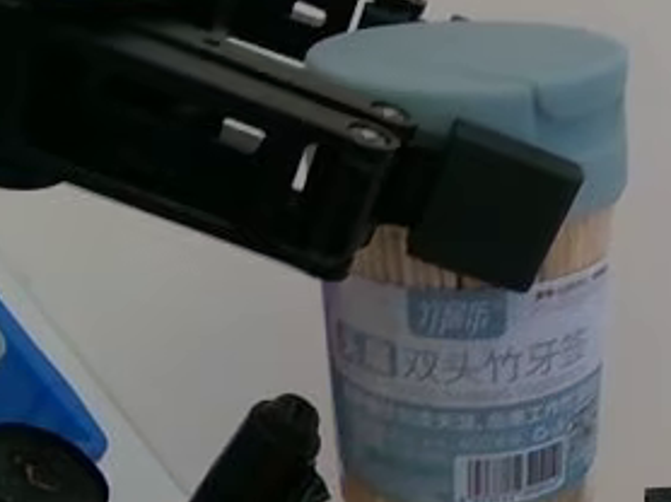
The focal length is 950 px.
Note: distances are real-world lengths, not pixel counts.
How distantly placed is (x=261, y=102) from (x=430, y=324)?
5.1 centimetres

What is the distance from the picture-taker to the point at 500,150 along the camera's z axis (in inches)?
5.31

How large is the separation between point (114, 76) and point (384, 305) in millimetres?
58

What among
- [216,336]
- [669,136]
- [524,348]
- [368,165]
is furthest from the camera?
[216,336]

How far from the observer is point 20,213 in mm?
748

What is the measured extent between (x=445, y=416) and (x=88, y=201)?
587mm

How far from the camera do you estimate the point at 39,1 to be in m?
0.119

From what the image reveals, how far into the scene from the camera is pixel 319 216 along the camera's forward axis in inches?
5.02

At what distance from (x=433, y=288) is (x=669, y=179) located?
1.193 ft

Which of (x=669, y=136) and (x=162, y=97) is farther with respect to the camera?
(x=669, y=136)

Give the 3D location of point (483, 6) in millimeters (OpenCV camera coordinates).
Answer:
(87, -143, 547)

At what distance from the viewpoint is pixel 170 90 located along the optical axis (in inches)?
4.87

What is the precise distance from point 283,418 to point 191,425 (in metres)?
0.219

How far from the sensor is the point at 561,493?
0.527ft

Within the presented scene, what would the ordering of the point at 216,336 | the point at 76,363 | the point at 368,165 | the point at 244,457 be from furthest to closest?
the point at 76,363 > the point at 216,336 > the point at 244,457 > the point at 368,165

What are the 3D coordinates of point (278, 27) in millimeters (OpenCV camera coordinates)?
(-10, -43, 182)

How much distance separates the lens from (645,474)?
1.540 feet

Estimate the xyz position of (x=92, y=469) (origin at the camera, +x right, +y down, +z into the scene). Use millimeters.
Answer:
(-77, 70, 313)

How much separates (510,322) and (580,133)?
0.033m

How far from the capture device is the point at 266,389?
603mm

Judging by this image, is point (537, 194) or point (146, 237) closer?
point (537, 194)

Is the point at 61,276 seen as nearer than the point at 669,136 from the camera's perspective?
No

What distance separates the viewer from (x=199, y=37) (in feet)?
0.438
